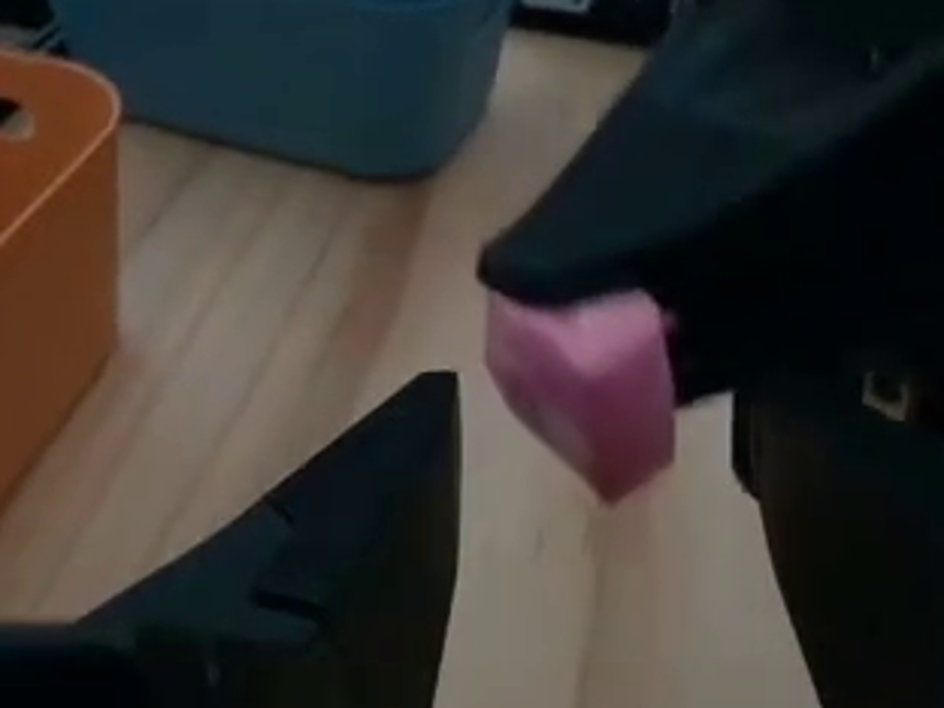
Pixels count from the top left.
### How wide is the small pink candy, for grasping purposes, in millimetres?
18

### The small pink candy at pixel <576, 358> and the bin at pixel <288, 40>: distance, in millimetres?
454

### Which of these two is further from the camera: the bin at pixel <288, 40>, the small pink candy?
bin

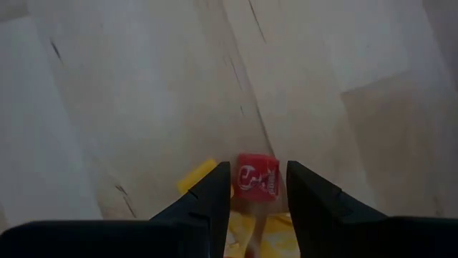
### How wide is the red candy, for grasping purposes, in millimetres?
21

